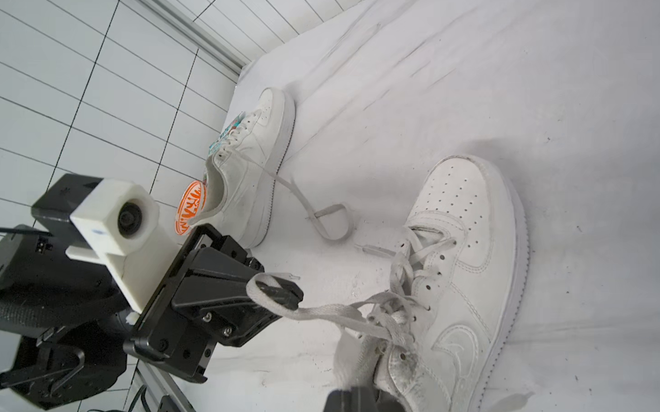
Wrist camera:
Is the spot at 549,375 farther from the camera than the spot at 123,142, or is it the other way around?
Answer:
The spot at 123,142
distance camera the spot at 422,220
Answer in centimeters.
Answer:
About 24.4 cm
what depth is the spot at 52,371 at
Answer in centimeters.
Answer:
About 26.2 cm
The spot at 628,220 — depth? Answer in centimeters.
Answer:
About 20.6 cm
Would you say the spot at 496,249 lies more than 10 cm from where the camera is? Yes or no?
Answer:
Yes
What's the spatial distance between the spot at 422,220 and the spot at 549,375? Answer in centimeters.
Answer:
About 14.2 cm
Find the distance between the spot at 52,371 and the spot at 496,249. Answer in centimeters.
Answer:
About 37.6 cm
